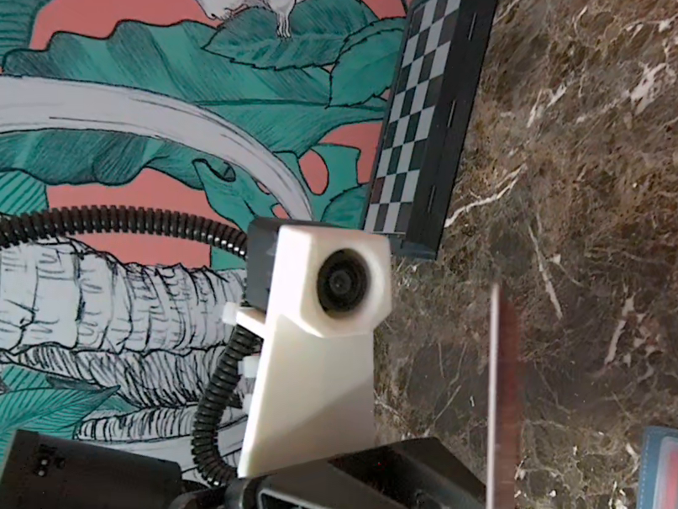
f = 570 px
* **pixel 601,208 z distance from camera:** 0.347 m
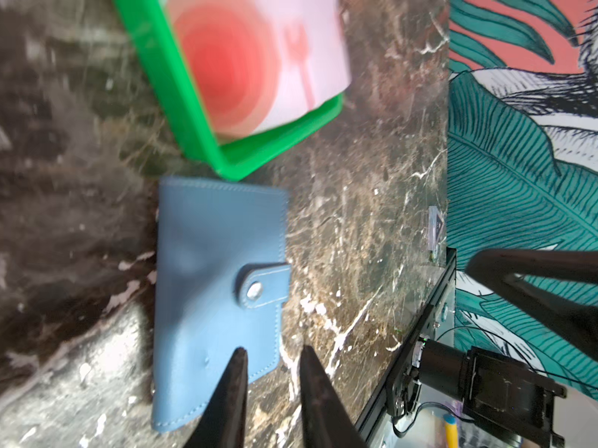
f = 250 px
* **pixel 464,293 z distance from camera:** 0.654 m
